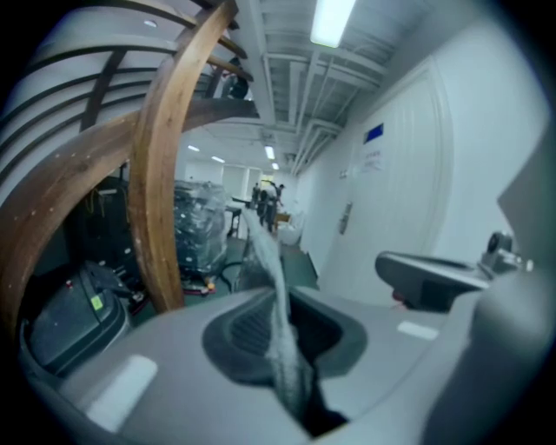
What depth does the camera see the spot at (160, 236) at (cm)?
Roughly 45.6 centimeters from the viewpoint.
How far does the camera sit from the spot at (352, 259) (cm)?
Depth: 100.6 centimeters.
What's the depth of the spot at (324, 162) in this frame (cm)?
241.4 centimeters or so.
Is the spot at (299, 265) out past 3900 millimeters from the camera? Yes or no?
No
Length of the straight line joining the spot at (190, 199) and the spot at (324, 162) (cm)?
Close to 244.2 centimeters.
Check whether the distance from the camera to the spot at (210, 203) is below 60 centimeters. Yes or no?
No
